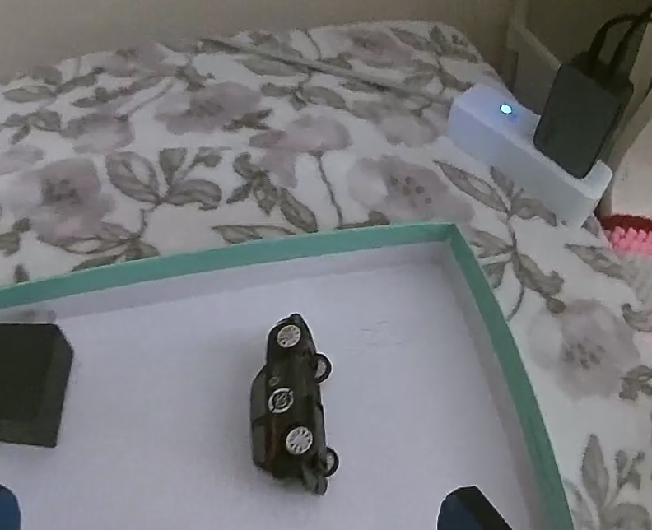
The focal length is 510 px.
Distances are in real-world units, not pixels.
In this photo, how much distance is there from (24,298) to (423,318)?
7.77 inches

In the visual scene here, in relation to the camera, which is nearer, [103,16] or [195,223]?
[195,223]

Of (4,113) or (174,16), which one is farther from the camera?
(174,16)

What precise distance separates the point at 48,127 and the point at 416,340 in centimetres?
30.7

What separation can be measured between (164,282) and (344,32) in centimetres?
31.9

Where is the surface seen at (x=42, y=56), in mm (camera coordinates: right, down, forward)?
(-268, -222, 421)

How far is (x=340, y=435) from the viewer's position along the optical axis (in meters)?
0.21

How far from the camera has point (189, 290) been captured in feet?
0.79

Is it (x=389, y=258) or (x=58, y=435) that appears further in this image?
(x=389, y=258)

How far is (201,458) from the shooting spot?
19.5 cm

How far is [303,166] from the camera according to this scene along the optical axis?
307 mm

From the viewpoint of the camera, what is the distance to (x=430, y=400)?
0.723 feet

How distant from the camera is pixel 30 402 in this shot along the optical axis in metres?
0.18

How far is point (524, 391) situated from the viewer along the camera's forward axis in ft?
0.66

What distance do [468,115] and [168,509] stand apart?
0.956 ft

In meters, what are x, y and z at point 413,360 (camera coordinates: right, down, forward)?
(0.042, 0.043, 0.232)

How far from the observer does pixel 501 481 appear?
0.20 m

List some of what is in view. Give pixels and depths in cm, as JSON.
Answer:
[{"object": "shallow teal-rimmed white box", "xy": [435, 391], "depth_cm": 22.3}, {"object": "black charger block", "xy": [19, 390], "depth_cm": 17.9}]
